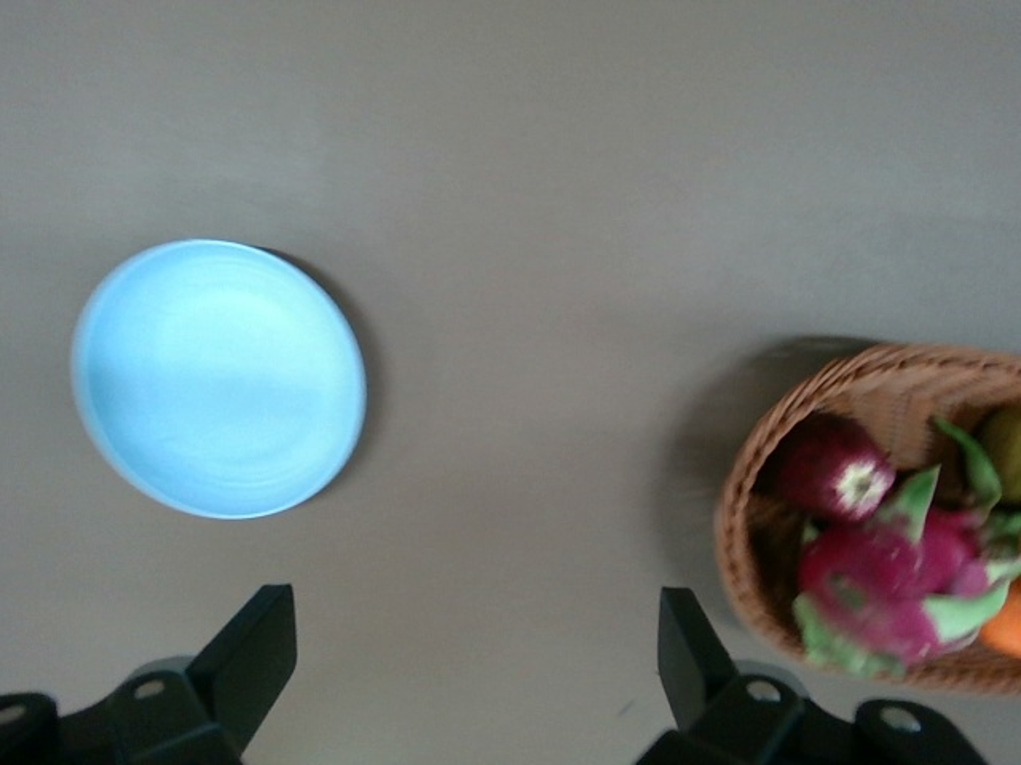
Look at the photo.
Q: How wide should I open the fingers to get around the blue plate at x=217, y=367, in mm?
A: 201
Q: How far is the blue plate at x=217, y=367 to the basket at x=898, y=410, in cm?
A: 50.3
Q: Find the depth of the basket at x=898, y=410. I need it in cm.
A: 45.7
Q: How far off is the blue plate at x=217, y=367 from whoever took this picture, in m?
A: 0.446
